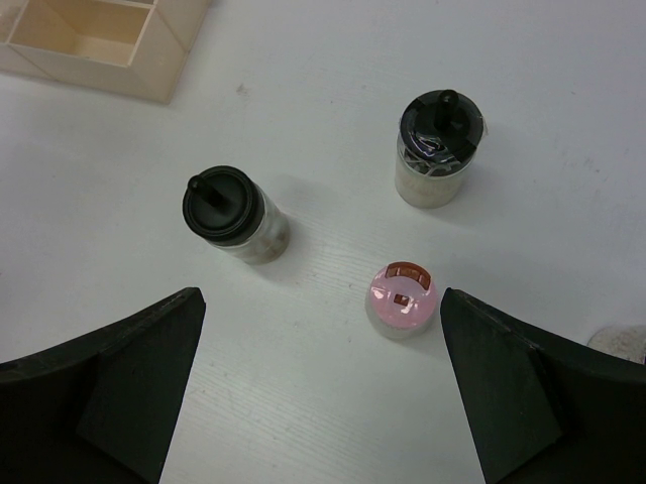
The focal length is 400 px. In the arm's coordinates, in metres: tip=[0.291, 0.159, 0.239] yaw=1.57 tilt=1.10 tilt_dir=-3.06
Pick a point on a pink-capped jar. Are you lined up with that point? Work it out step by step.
Pink-capped jar: at (402, 299)
Where the gripper would land, going straight down: (362, 321)
Gap right in the image ≈ 0.035 m
Gap up in the image ≈ 0.010 m
Image right, in the arm's axes = (cos(yaw), sin(yaw)) = (cos(1.57), sin(1.57)) = (0.001, 1.000)
Image up, in the arm's axes = (-sin(yaw), cos(yaw)) = (-1.000, 0.001)
Move = gap right · image right + gap up · image up = 0.035 · (0.001, 1.000) + 0.010 · (-1.000, 0.001) = (-0.010, 0.035) m
New position = tip + move = (0.291, 0.159) + (-0.010, 0.035) = (0.281, 0.194) m
Distance to move = √((-0.010)² + 0.035²) = 0.036 m
Lined up (within 0.02 m)? 0.036 ≥ 0.02, so no
